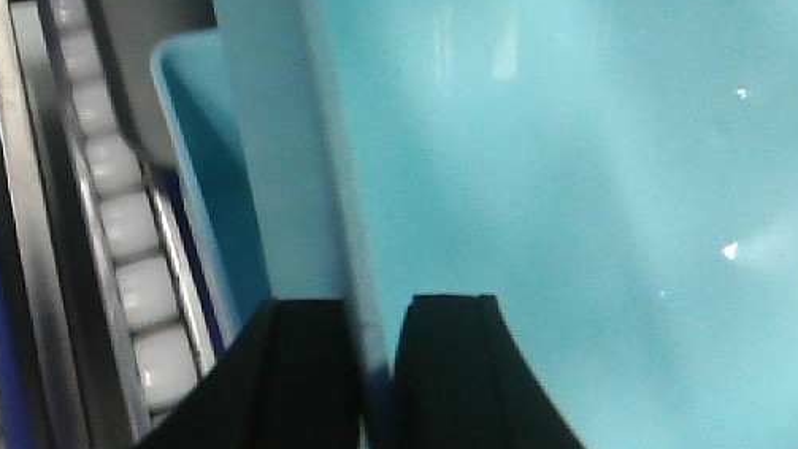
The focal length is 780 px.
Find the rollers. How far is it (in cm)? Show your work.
Position in the image: (130, 240)
Edges: (106, 233), (151, 219)
Span in the image = √((151 - 106)² + (233 - 219)²) = 47 px
True span ≈ 2.3 cm
Depth = focal length × true span / span in the image = 780 × 2.3 / 47 = 38.2 cm
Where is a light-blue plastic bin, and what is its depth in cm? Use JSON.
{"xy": [589, 97], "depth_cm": 23.3}
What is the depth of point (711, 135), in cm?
24.8
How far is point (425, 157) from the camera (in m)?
0.202
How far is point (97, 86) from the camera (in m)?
0.436
